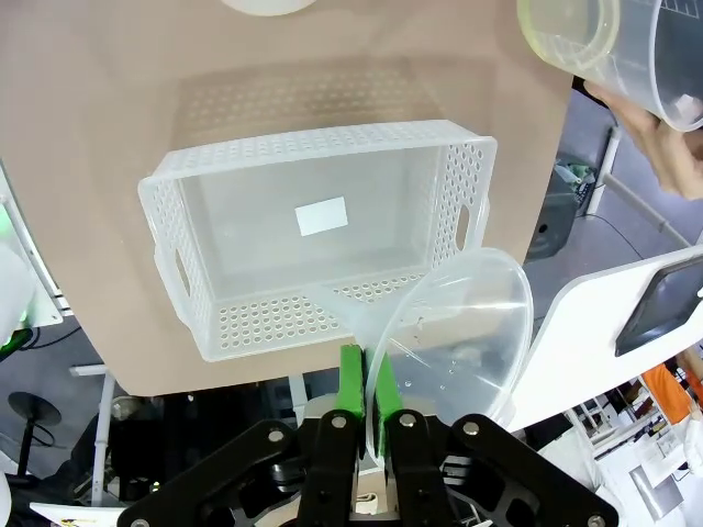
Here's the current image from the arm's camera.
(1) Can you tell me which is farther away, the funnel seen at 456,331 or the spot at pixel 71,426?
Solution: spot at pixel 71,426
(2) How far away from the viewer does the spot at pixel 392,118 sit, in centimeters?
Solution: 35.3
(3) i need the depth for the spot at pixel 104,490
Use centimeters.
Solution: 119.9
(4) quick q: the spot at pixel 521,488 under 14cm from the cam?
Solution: Yes.
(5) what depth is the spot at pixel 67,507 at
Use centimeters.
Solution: 97.2
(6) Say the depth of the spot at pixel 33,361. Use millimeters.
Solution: 1412
